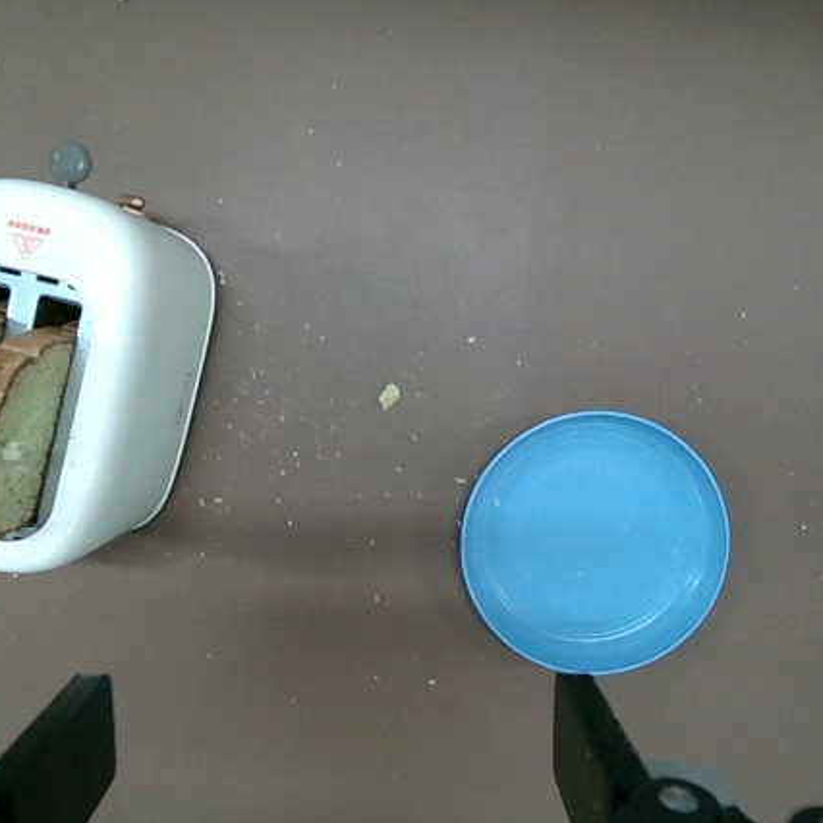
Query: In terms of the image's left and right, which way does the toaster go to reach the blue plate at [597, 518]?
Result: right
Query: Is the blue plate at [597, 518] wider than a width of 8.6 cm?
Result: yes
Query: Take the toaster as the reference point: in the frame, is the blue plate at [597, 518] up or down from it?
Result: down
